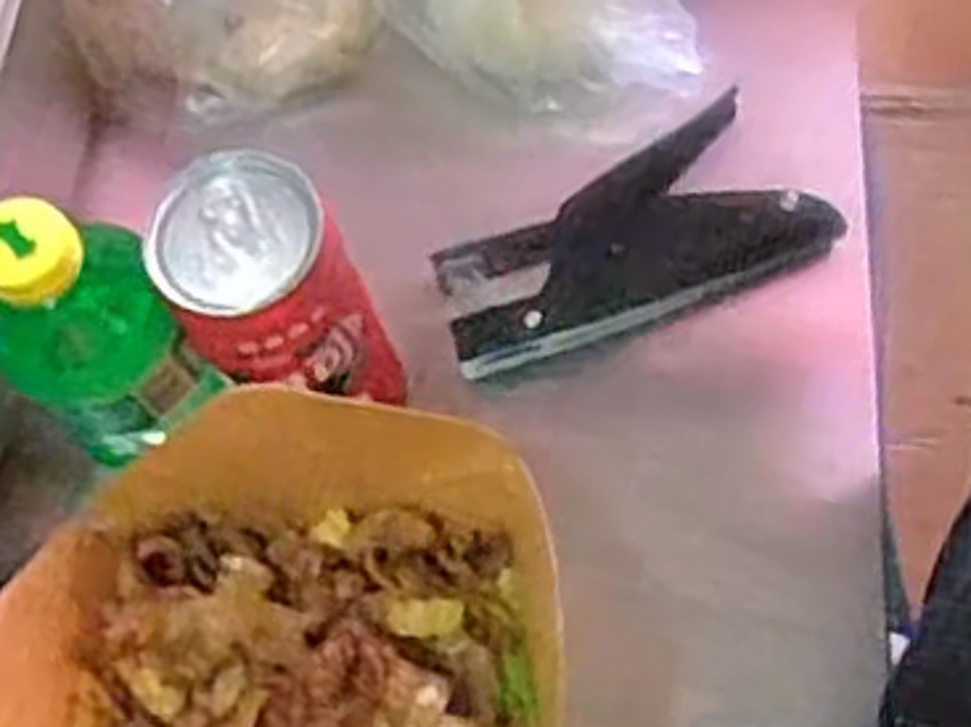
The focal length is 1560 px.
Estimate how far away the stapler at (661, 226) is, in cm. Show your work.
Edge pixels: (470, 383), (808, 191)
Real span ≈ 14.8 cm
Apparent span = √((808 − 470)² + (383 − 191)²) = 389 px
Distance from the camera = focal length × real span / apparent span = 1560 × 14.8 / 389 = 59.4 cm
